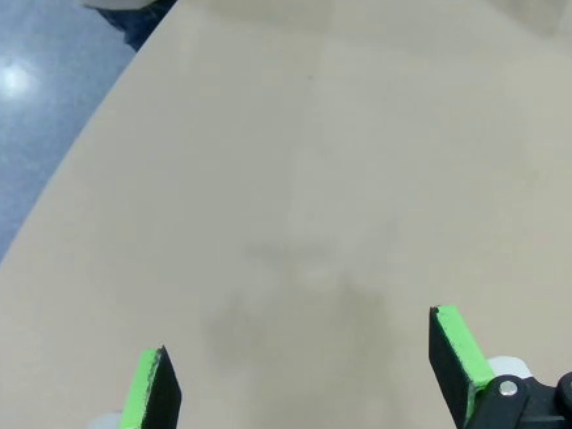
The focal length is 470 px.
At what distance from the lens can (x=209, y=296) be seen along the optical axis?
455 mm

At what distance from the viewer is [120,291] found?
46.0 cm

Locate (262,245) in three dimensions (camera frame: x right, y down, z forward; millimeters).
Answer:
(-23, 30, 459)

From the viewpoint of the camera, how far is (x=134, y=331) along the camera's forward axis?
45.4 centimetres

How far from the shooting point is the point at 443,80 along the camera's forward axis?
470mm

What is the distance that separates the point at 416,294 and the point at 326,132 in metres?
0.18

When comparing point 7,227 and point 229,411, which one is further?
point 7,227

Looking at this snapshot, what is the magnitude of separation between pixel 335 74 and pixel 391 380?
1.025 feet

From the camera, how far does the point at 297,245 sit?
1.500 ft

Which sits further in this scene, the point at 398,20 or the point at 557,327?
the point at 398,20

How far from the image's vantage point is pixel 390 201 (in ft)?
1.50

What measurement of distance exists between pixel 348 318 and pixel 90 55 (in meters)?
1.45

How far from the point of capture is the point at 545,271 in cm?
43.9

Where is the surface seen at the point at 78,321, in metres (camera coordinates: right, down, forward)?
(-0.216, 0.115, 0.458)

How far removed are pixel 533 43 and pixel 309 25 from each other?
0.858 feet

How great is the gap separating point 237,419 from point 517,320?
296mm

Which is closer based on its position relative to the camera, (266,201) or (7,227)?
(266,201)

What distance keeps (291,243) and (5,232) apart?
138.3 cm

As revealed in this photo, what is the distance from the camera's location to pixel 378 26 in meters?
0.48

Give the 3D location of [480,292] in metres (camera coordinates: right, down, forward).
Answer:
(0.193, 0.079, 0.441)

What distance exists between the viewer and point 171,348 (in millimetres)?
450
